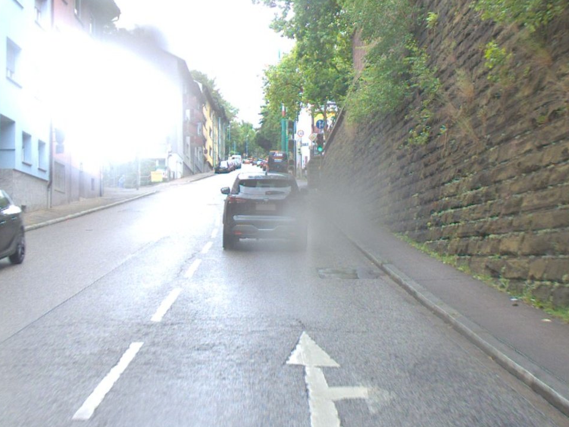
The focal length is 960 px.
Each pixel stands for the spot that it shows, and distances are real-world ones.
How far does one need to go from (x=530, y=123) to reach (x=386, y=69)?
13608mm

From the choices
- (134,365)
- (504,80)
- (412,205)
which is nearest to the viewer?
(134,365)

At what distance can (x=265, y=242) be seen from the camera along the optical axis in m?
19.7

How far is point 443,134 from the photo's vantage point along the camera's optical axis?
19.9 metres

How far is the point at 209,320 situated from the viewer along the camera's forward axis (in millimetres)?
10741

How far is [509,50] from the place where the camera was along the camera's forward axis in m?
14.7

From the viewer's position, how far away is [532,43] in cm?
1278

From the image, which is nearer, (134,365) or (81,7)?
(134,365)

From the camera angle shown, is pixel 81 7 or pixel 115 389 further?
pixel 81 7

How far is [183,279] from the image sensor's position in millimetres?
14559

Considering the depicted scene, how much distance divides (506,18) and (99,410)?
11.2 meters

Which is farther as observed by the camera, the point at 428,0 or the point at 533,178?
the point at 428,0

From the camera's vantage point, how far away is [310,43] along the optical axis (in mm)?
44601

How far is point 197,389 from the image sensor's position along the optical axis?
7218 mm

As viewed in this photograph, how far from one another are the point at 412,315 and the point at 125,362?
14.0 feet

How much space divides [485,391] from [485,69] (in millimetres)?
10326

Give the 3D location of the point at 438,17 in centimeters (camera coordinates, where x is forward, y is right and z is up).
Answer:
(2307, 371, 451)

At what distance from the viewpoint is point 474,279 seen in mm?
13921

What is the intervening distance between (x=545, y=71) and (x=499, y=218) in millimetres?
2246

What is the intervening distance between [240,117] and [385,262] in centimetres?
447

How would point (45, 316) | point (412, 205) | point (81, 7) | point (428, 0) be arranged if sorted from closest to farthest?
point (45, 316) → point (412, 205) → point (428, 0) → point (81, 7)

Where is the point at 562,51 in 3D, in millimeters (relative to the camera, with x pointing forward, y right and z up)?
(12296, 3578, 1985)

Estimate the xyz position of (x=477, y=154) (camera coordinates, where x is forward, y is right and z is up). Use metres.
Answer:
(16.14, 3.25, 0.94)
